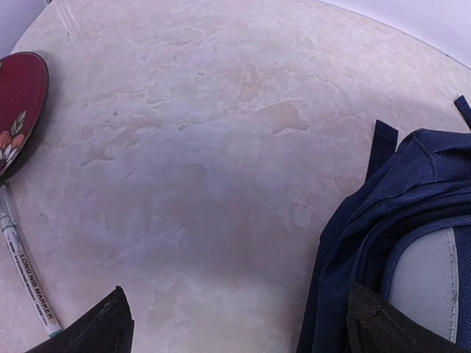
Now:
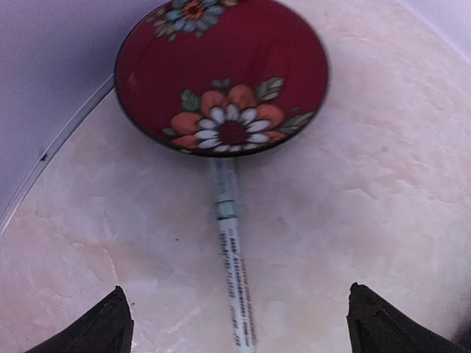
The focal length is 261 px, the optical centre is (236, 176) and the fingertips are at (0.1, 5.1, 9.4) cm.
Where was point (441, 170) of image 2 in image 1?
[191, 95]
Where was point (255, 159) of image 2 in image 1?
[18, 179]
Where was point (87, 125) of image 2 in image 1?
out of view
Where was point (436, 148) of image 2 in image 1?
[181, 79]
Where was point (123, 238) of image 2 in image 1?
out of view
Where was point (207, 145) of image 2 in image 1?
out of view
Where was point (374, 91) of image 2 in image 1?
[105, 70]
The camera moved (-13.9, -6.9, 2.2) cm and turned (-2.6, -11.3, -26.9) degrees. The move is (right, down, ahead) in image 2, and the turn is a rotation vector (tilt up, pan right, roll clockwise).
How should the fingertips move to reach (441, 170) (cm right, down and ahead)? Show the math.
Match in image 1: (191, 95)
Lens distortion: too large to triangulate
Depth by eye: about 17.7 cm
Right of the camera: about 17.8 cm
Down from the camera: about -0.6 cm
Offset = (right, down, depth) - fingertips = (17.8, -0.6, 17.7) - (0.1, 5.1, 9.4) = (17.7, -5.7, 8.3) cm
Is that point where the fingertips would close? no
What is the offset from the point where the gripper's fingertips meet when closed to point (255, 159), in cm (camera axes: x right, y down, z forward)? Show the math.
Match in image 1: (18, 179)
Lens distortion: too large to triangulate
Depth by eye: about 17.2 cm
Right of the camera = (x - centre x) * depth / focal length = (255 - 236) * 17.2 / 261 = 1.3 cm
Down from the camera = (y - centre y) * depth / focal length = (159 - 176) * 17.2 / 261 = -1.1 cm
Offset = (right, down, depth) - fingertips = (1.3, -1.1, 17.2) - (0.1, 5.1, 9.4) = (1.2, -6.2, 7.8) cm
Is that point where the fingertips would close? no
